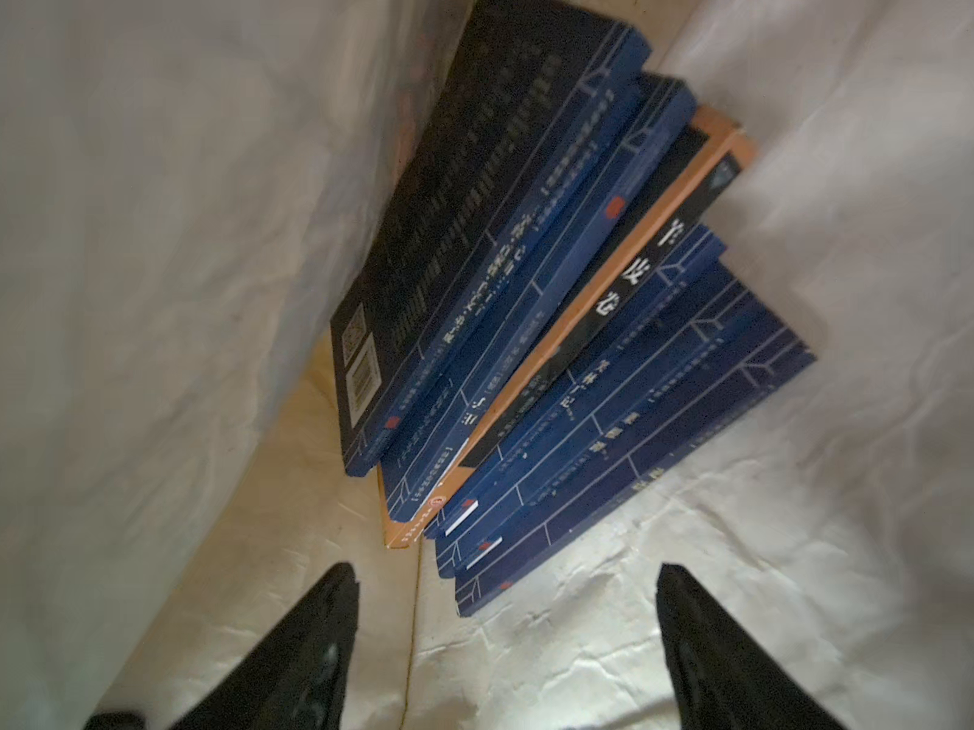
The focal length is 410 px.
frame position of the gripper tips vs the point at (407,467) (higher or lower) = lower
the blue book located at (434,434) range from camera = 15.2 centimeters
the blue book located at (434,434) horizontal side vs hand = left
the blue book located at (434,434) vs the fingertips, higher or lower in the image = higher
